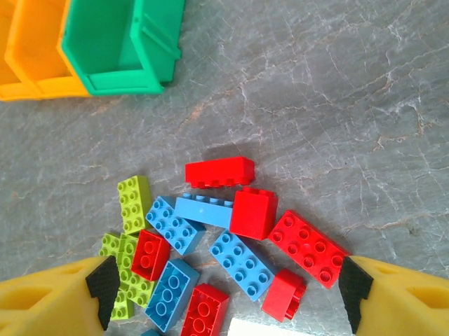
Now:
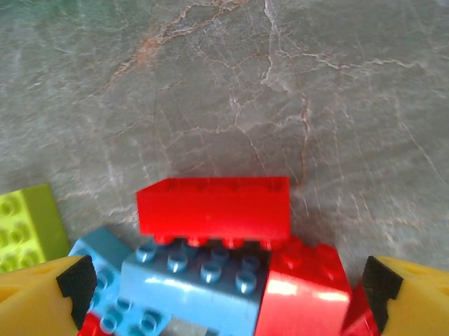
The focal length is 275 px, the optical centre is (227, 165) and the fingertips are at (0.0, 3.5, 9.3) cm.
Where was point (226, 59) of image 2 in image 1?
[227, 113]
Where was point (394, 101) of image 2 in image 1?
[295, 123]
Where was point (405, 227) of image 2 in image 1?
[307, 180]
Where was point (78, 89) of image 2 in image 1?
[165, 132]
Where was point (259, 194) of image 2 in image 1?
[232, 158]
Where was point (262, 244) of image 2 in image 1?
[234, 181]
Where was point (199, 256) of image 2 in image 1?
[210, 194]
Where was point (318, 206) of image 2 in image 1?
[267, 174]
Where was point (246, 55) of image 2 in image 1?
[235, 111]
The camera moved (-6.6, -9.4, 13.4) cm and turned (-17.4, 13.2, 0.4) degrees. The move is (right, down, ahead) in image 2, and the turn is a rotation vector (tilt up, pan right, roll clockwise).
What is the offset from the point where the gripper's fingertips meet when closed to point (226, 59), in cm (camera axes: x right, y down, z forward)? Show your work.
Match in image 1: (227, 113)
Lens distortion: small
With the camera's turn undone = (227, 113) rotated by (17.4, -13.2, -0.4) degrees = (157, 15)
Disparity in x = 157 - 226 = -69 px
Pixels from centre = 157 - 227 = -70 px
Depth = (focal length * move right - pixels from centre * move ahead) / disparity = (275 * (-6.6) - (-70) * 13.4) / (-69) = (-1815 - (-938)) / (-69) = -877 / (-69) = 12.7 cm
Right of the camera = (x - centre x) * depth / focal length = (226 - 227) * 12.7 / 275 = 0.0 cm
Down from the camera = (y - centre y) * depth / focal length = (59 - 165) * 12.7 / 275 = -4.9 cm
Offset = (right, down, depth) - fingertips = (0.0, -4.9, 12.7) - (0.0, 3.5, 9.3) = (0.0, -8.4, 3.4) cm
Would the fingertips close on that exact spot? no
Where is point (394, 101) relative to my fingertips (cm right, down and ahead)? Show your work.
Match in image 1: (295, 123)
Lens distortion: small
With the camera's turn undone = (295, 123) rotated by (17.4, -13.2, -0.4) degrees = (233, 33)
Disparity in x = 233 - 394 = -161 px
Pixels from centre = 233 - 227 = 6 px
Depth = (focal length * move right - pixels from centre * move ahead) / disparity = (275 * (-6.6) - 6 * 13.4) / (-161) = (-1815 - 80.4) / (-161) = -1895.4 / (-161) = 11.8 cm
Right of the camera = (x - centre x) * depth / focal length = (394 - 227) * 11.8 / 275 = 7.2 cm
Down from the camera = (y - centre y) * depth / focal length = (101 - 165) * 11.8 / 275 = -2.7 cm
Offset = (right, down, depth) - fingertips = (7.2, -2.7, 11.8) - (0.0, 3.5, 9.3) = (7.2, -6.2, 2.5) cm
Would the fingertips close on that exact spot? no
